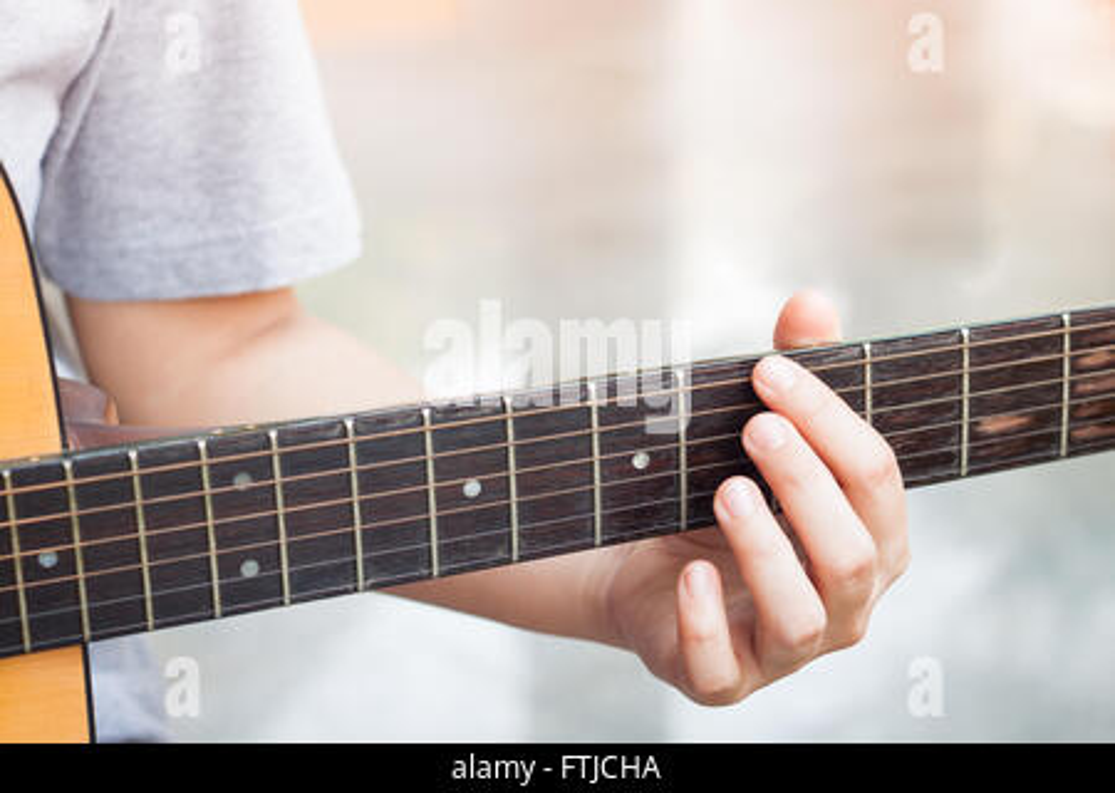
Q: Between point <192, 368> and point <35, 348>, which is at greater depth? Use a full sentence.
A: Comparing how far point <192, 368> and point <35, 348> are from the camera, the farther is point <192, 368>.
Q: If I drew a straight line from point <665, 400> to the fret wire near <142, 536>, how long would it be? (Unit: mm) Use a full sentence.
A: The actual distance between point <665, 400> and the fret wire near <142, 536> is close to 165mm.
Q: Distance of the fret wire near <142, 536> from camera < 410mm?
A: no
Q: What's the camera depth reading for point <665, 400>? (Unit: mm) Use a full sentence.
A: The z-distance from the camera to point <665, 400> is 636mm.
Q: What's the depth to point <38, 452>? (Unit: mm) Use a full sentence.
A: Looking through the camera, point <38, 452> is about 605mm away.
Q: I need the actual distance from point <35, 348> to point <192, 368>, not the on-screen one. (Unit: mm) Use a full sentence.
A: Measured point to point, point <35, 348> and point <192, 368> are 137mm apart.
